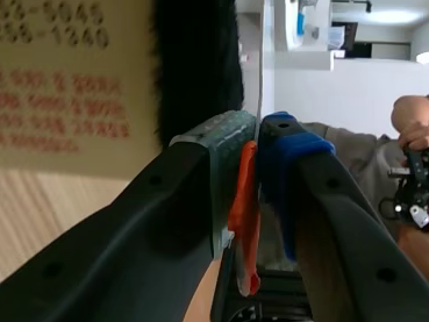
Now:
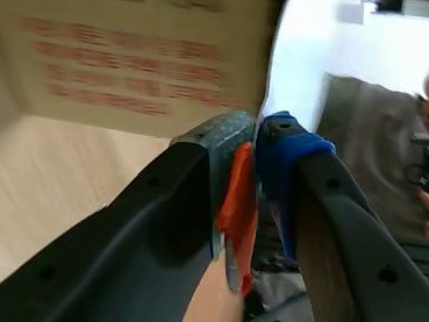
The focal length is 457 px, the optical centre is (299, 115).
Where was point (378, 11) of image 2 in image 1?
[346, 56]
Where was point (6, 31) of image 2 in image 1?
out of view
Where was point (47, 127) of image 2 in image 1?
out of view
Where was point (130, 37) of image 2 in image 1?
[29, 77]
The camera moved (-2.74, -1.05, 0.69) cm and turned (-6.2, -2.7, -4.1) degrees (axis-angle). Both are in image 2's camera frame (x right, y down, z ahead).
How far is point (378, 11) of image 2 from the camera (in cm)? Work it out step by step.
Match in image 1: (346, 56)
Lens distortion: small
With the camera's turn undone = (346, 56) rotated by (6.2, 2.7, 4.1) degrees = (375, 9)
Disparity in x = 375 - 378 = -3 px, too small to triangulate
Estimated depth: about 244.3 cm
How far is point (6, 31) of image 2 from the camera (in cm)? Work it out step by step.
Match in image 1: out of view, so can't triangulate
Estimated depth: about 15.5 cm
